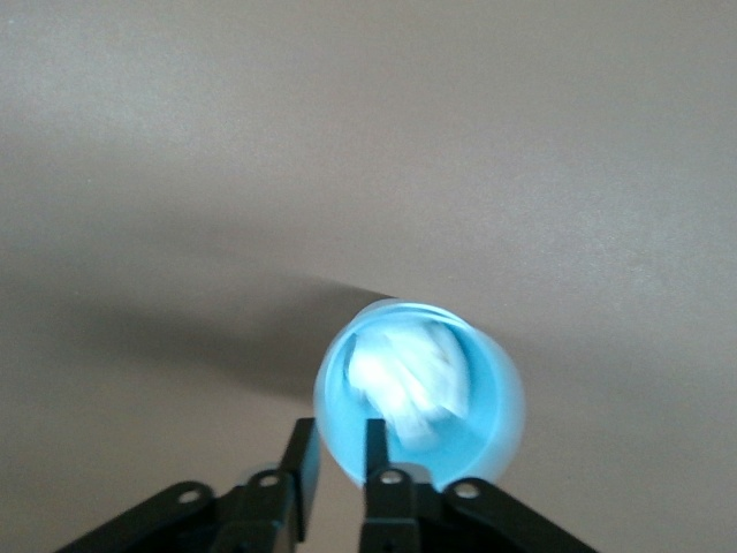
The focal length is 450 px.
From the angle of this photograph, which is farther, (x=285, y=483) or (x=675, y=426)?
(x=675, y=426)

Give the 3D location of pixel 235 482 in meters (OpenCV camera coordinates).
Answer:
(-0.088, 0.131, 0.285)

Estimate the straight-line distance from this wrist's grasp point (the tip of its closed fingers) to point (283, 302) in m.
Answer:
0.126

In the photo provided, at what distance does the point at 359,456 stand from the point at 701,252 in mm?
243

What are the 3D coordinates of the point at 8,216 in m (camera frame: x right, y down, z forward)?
(-0.218, -0.037, 0.265)

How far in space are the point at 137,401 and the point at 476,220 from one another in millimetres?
239

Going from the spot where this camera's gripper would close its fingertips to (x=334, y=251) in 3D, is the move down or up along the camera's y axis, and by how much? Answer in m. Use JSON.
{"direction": "up", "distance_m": 0.076}

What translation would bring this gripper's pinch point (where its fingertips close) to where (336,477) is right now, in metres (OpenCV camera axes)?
(-0.011, 0.068, 0.122)

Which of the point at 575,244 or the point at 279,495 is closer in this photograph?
the point at 279,495

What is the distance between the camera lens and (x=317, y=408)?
0.281m

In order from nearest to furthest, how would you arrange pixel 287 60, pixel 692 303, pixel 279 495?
1. pixel 279 495
2. pixel 287 60
3. pixel 692 303

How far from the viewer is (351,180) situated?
0.873ft

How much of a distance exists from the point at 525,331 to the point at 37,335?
0.998ft

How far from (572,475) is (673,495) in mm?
70

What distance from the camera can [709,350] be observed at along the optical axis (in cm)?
28.2

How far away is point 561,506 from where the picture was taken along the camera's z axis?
0.293m

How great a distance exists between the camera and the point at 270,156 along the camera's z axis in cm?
26.4

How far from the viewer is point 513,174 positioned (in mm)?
268

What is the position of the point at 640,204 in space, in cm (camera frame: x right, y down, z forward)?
(16.5, -4.5, 27.1)

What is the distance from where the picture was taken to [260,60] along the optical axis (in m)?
0.257

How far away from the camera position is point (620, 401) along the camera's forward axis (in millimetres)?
285

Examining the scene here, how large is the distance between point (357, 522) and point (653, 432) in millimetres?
202

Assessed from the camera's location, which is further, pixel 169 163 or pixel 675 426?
pixel 675 426

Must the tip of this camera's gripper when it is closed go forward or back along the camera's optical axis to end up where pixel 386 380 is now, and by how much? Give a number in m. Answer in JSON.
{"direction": "forward", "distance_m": 0.076}

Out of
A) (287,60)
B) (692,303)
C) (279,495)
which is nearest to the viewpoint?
(279,495)

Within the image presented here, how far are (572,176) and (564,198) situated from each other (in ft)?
0.045

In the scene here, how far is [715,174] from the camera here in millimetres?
270
